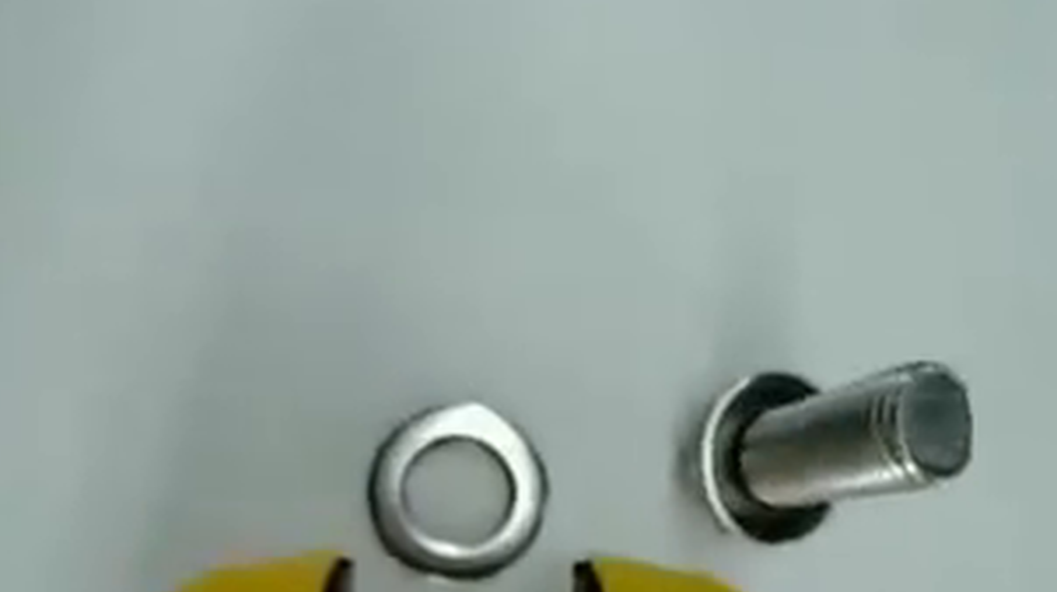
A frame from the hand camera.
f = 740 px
[request] I'm wondering whether the small washer at (470, 422) is less wide than 6 cm.
[1] No
[2] Yes
[reply] 2
[request] Tell me the distance from the viewpoint to the small washer at (470, 422).
[1] 9 cm
[2] 6 cm
[3] 15 cm
[reply] 3
